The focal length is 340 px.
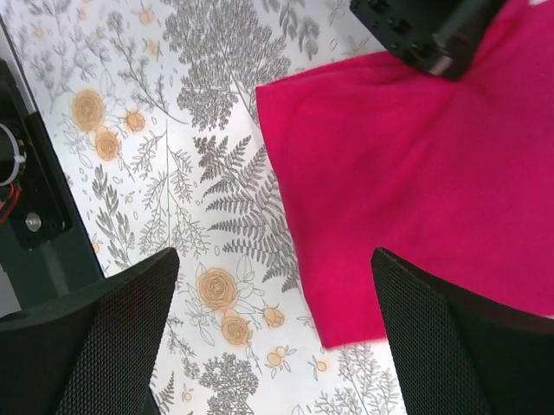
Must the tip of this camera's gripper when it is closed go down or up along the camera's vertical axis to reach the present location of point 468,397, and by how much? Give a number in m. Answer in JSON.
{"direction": "down", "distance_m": 0.022}

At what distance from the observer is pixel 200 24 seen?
291 millimetres

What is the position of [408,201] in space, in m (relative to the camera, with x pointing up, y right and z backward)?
(0.007, 0.095, -0.247)

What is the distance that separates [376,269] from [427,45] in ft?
0.35

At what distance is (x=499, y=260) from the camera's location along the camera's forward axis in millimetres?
234

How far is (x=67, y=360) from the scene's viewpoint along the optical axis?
0.07m

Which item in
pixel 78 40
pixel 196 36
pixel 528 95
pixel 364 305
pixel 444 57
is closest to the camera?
pixel 444 57

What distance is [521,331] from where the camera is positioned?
0.06 m

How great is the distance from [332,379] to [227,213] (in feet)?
0.55

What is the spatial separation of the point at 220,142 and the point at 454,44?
189mm

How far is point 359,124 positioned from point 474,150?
0.263 ft

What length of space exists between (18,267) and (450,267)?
43.4 centimetres

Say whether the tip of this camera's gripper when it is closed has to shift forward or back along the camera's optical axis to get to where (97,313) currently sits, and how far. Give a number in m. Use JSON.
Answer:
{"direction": "back", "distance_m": 0.066}

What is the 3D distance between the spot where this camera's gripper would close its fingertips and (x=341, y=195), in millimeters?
125

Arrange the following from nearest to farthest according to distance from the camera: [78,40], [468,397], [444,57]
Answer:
[468,397] → [444,57] → [78,40]

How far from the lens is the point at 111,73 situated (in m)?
0.32

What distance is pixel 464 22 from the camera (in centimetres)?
15.0

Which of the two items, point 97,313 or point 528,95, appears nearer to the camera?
point 97,313

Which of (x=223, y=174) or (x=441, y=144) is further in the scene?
(x=223, y=174)

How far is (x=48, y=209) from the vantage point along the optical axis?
34.7cm

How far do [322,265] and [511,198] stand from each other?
0.14 meters

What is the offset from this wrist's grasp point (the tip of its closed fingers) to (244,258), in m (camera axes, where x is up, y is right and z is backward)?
(-0.023, -0.027, -0.151)

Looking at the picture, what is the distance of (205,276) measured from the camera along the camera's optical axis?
312mm

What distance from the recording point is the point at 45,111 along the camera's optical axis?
344 millimetres

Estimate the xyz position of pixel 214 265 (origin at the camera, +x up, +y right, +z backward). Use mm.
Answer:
(-49, -57, -309)

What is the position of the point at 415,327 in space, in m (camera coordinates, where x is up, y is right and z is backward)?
(-0.035, 0.042, -0.103)

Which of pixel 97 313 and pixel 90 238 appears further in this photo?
pixel 90 238
